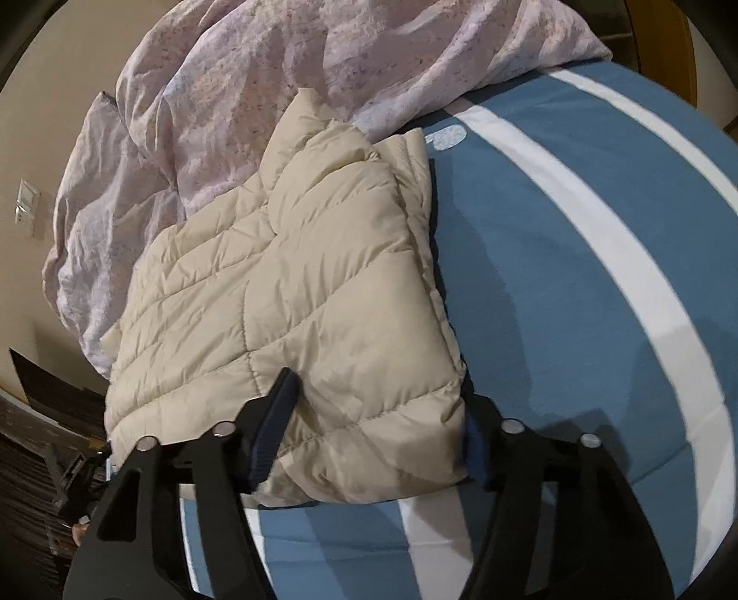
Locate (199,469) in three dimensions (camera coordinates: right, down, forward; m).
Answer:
(-0.044, 0.044, 0.055)

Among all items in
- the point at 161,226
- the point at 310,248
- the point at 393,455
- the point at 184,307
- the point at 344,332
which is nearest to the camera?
the point at 393,455

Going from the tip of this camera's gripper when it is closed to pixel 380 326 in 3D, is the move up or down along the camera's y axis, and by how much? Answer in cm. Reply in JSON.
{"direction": "up", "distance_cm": 2.6}

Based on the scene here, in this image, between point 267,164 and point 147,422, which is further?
point 267,164

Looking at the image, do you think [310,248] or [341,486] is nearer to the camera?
[341,486]

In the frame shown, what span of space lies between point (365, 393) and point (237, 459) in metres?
0.052

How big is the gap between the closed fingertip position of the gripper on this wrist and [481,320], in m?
0.060

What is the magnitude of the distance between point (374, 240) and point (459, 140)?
14.8 cm

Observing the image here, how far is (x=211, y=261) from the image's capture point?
194 mm

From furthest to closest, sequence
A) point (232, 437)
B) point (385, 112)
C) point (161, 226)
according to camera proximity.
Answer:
point (161, 226) → point (385, 112) → point (232, 437)

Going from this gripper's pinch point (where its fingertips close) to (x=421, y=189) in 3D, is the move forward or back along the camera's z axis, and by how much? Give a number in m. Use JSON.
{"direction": "forward", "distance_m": 0.029}

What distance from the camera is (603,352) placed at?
3.50 inches

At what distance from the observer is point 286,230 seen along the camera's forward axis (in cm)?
15.6

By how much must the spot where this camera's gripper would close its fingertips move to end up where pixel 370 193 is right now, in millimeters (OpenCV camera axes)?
(0, -87, 2)

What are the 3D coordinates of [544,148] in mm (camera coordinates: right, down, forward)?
(122, -105, 150)

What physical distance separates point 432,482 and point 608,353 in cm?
9.0

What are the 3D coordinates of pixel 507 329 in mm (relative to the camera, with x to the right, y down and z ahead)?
(64, 14, 120)

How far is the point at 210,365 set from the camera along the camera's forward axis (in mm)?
143

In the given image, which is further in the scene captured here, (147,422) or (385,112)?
(385,112)

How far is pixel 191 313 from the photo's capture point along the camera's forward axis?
0.569ft

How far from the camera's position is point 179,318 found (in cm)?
17.7

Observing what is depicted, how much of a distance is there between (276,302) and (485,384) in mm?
107

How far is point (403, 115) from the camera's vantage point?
21.9 cm

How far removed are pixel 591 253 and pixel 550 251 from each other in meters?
0.023

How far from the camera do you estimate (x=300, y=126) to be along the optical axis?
16.7cm

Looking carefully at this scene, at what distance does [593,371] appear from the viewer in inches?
3.50

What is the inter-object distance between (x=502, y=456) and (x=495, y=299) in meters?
0.082
